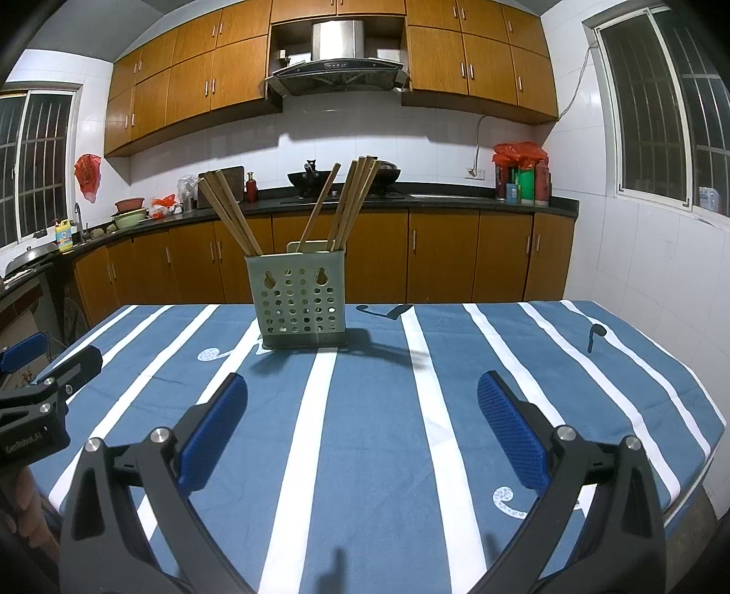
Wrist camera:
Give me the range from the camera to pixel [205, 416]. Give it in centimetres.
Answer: 7.9 cm, roughly.
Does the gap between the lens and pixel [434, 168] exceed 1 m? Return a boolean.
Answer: true
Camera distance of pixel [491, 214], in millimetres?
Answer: That's 1468 mm.
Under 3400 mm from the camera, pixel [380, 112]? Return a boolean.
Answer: true
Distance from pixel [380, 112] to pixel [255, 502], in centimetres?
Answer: It's about 220.7 cm.
